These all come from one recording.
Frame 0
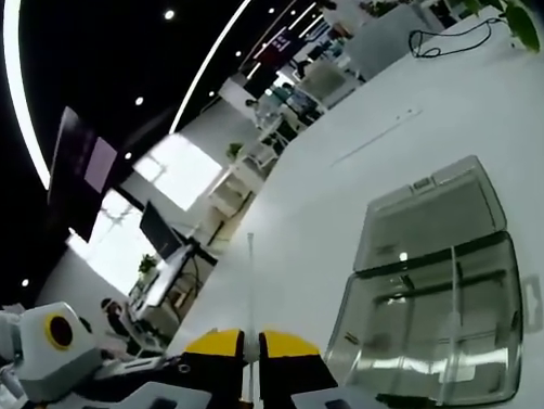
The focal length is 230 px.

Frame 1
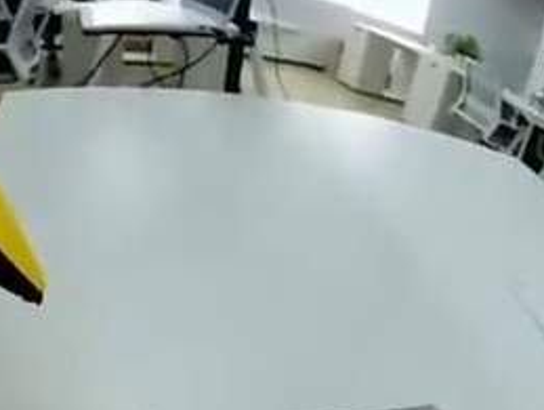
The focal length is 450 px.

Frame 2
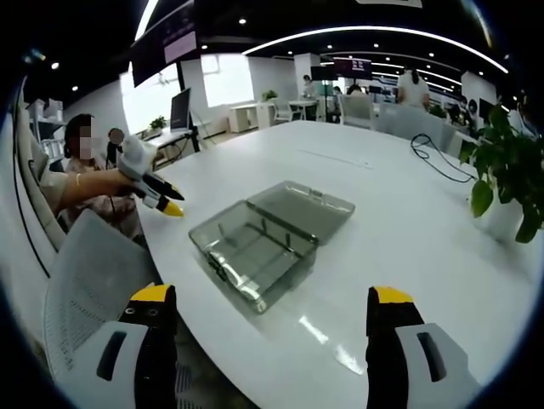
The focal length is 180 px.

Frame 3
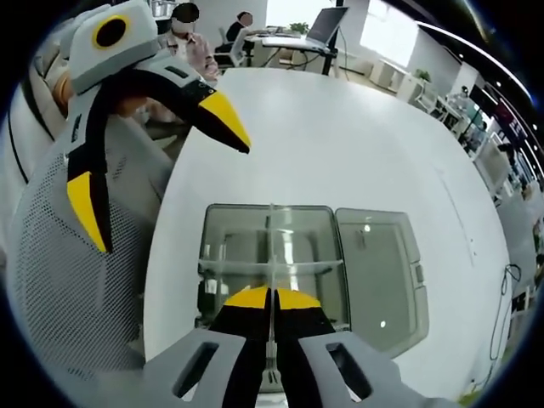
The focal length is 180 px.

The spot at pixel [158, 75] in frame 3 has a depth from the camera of 3.3 in.
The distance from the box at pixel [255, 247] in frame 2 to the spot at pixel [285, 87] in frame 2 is 256.8 in.
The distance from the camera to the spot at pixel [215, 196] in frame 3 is 8.3 in.
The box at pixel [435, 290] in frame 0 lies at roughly 6.3 in from the camera.
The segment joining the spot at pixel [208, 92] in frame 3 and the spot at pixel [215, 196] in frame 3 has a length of 5.2 in.
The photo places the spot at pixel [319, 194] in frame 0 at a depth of 20.3 in.
